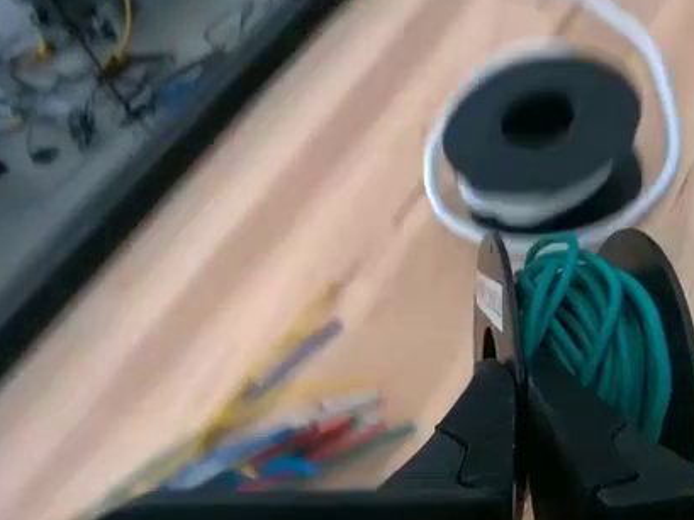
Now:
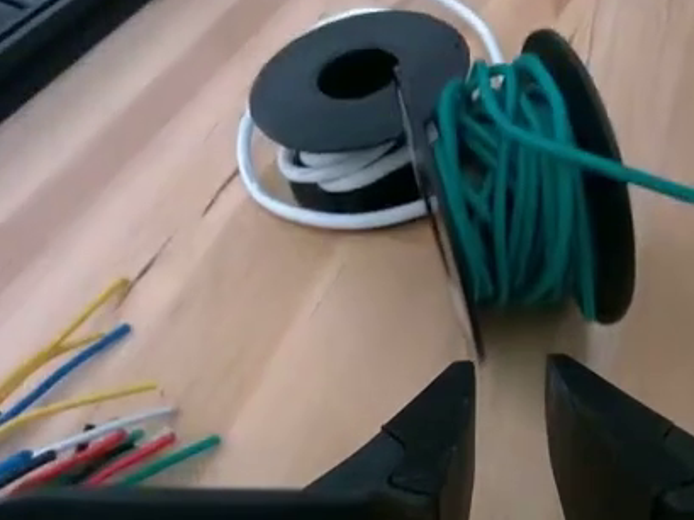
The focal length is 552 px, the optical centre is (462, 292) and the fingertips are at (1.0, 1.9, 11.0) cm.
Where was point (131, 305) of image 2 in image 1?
[341, 304]
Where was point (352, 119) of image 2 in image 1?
[527, 167]
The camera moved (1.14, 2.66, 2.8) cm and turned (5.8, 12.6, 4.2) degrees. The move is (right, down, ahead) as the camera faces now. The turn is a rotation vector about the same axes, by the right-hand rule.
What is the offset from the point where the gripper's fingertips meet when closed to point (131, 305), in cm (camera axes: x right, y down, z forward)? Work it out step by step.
Same point in image 1: (341, 304)
Lens distortion: small
Without the rotation = (341, 304) rotated by (-5.8, -12.6, -4.2) degrees = (207, 378)
Disparity in x = 207 - 131 = 76 px
Pixels from centre = 207 - 462 = -255 px
Depth = (focal length * move right - pixels from centre * move ahead) / disparity = (552 * 1.14 - (-255) * 2.8) / 76 = (629.28 - (-714)) / 76 = 1343.28 / 76 = 17.7 cm
Right of the camera = (x - centre x) * depth / focal length = (131 - 462) * 17.7 / 552 = -10.6 cm
Down from the camera = (y - centre y) * depth / focal length = (305 - 292) * 17.7 / 552 = 0.4 cm
From the fingertips = (right, down, depth) - fingertips = (-10.6, 0.4, 17.7) - (1.0, 1.9, 11.0) = (-11.6, -1.5, 6.7) cm
Would the fingertips close on that exact spot? no
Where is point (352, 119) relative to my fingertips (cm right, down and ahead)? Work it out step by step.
Same point in image 1: (527, 167)
Lens distortion: small
Without the rotation = (527, 167) rotated by (-5.8, -12.6, -4.2) degrees = (398, 225)
Disparity in y = 225 - 119 = 106 px
Pixels from centre = 225 - 292 = -67 px
Depth = (focal length * move down - pixels from centre * move ahead) / disparity = (552 * 2.66 - (-67) * 2.8) / 106 = (1468.32 - (-187.6)) / 106 = 1655.92 / 106 = 15.6 cm
Right of the camera = (x - centre x) * depth / focal length = (352 - 462) * 15.6 / 552 = -3.1 cm
Down from the camera = (y - centre y) * depth / focal length = (119 - 292) * 15.6 / 552 = -4.9 cm
From the fingertips = (right, down, depth) - fingertips = (-3.1, -4.9, 15.6) - (1.0, 1.9, 11.0) = (-4.1, -6.8, 4.6) cm
Would the fingertips close on that exact spot? no
